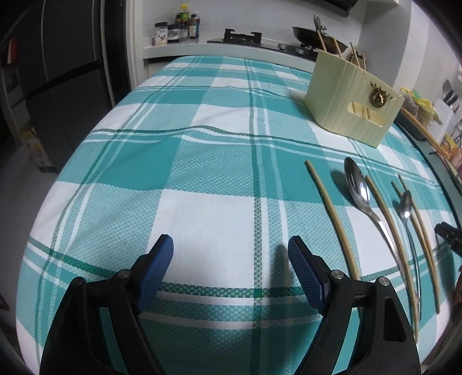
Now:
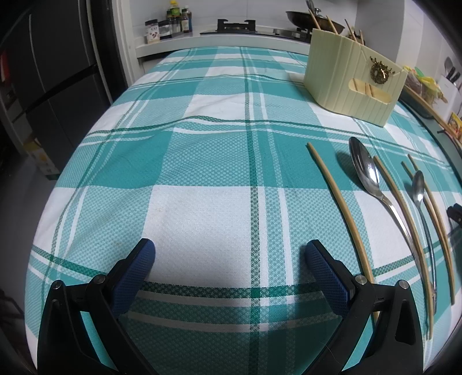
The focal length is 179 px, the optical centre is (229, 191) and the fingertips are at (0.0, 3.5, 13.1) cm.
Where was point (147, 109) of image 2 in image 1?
[155, 113]
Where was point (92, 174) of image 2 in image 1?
[98, 171]
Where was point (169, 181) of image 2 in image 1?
[178, 186]
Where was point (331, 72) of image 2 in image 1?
[332, 94]
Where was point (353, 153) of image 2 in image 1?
[347, 172]
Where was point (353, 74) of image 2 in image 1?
[353, 97]
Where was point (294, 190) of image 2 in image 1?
[293, 202]
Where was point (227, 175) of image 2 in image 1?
[233, 185]
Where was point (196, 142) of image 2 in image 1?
[204, 151]
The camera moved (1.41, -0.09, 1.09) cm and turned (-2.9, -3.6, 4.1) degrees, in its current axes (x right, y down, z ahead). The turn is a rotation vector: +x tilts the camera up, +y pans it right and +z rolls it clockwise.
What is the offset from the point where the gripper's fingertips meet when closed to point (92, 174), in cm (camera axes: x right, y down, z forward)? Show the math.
Same point in image 1: (98, 171)
Lens distortion: too large to triangulate
Depth: about 14.8 cm
Right of the camera: about -14.5 cm
Down from the camera: about -1.8 cm
From the fingertips = (right, down, depth) - fingertips = (-14.5, -1.8, 14.8) - (0.0, 3.5, 13.1) = (-14.5, -5.3, 1.7) cm
Would the fingertips close on that exact spot? no
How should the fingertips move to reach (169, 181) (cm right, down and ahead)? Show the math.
Same point in image 1: (178, 186)
Lens distortion: small
Without the rotation = (178, 186) rotated by (2.9, 3.6, -4.1) degrees = (189, 180)
Parallax in x = 189 - 169 = 20 px
Pixels from centre = 189 - 229 = -40 px
Depth = (focal length * move right - pixels from centre * move ahead) / parallax = (179 * 1.41 - (-40) * 1.09) / 20 = (252.39 - (-43.6)) / 20 = 295.99 / 20 = 14.8 cm
Right of the camera = (x - centre x) * depth / focal length = (169 - 229) * 14.8 / 179 = -5.0 cm
Down from the camera = (y - centre y) * depth / focal length = (181 - 191) * 14.8 / 179 = -0.8 cm
From the fingertips = (right, down, depth) - fingertips = (-5.0, -0.8, 14.8) - (0.0, 3.5, 13.1) = (-5.0, -4.3, 1.7) cm
Would the fingertips close on that exact spot? no
